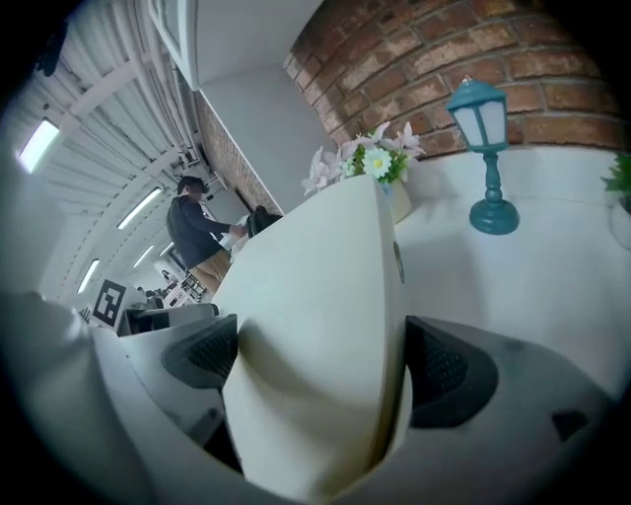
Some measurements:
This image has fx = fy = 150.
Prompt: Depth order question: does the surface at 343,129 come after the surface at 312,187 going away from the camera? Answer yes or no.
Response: yes

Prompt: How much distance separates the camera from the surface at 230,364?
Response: 6.4 centimeters

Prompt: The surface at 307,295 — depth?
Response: 7.0 centimeters

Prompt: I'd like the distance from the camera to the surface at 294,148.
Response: 33.0 centimeters

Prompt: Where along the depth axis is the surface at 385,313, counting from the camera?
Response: 4.6 centimeters

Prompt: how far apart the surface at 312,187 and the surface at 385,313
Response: 26.7 centimeters

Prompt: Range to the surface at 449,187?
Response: 22.9 centimeters

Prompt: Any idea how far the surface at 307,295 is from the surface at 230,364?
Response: 6.2 centimeters

